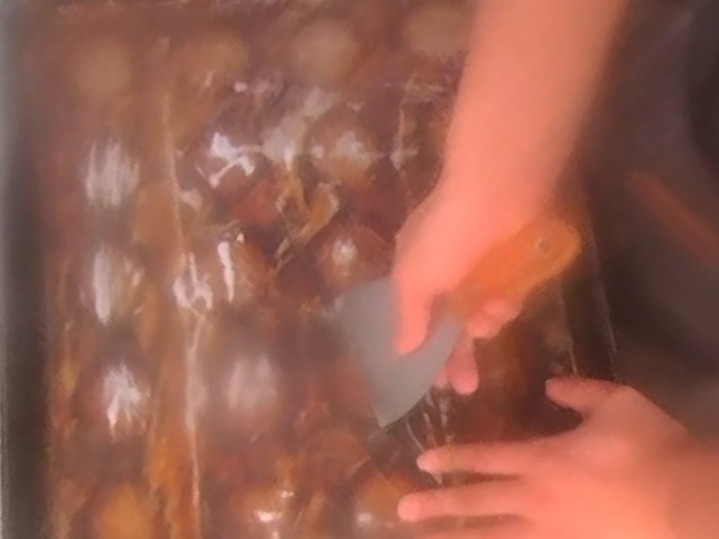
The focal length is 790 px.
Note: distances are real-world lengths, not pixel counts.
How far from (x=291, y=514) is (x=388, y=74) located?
13.90 inches

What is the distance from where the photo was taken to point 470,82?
0.441m

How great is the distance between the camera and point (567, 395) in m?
0.523

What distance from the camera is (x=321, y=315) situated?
579mm

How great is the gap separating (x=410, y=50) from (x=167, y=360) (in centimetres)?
31.2

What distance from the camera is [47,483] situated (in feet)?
1.738

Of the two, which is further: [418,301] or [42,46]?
[42,46]

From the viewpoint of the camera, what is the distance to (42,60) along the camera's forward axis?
0.658 metres

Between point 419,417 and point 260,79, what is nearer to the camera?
point 419,417

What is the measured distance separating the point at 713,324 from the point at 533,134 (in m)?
0.162

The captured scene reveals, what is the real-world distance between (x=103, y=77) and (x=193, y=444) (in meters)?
0.312

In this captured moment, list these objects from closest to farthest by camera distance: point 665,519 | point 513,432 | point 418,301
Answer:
point 665,519 < point 418,301 < point 513,432

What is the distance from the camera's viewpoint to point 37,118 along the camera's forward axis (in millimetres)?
650

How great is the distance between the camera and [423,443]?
0.548 metres

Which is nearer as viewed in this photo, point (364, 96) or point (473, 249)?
point (473, 249)

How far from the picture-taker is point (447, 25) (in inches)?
26.33

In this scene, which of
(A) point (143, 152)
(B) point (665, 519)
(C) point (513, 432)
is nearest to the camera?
(B) point (665, 519)

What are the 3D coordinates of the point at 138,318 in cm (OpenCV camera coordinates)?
(-16.4, 3.7, 58.5)

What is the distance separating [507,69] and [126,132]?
342mm

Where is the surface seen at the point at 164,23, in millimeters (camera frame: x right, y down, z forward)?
(-159, -196, 681)

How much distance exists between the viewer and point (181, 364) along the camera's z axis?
1.873ft

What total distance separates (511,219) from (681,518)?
19.5 cm

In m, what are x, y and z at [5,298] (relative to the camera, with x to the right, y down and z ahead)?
(-0.261, 0.022, 0.584)
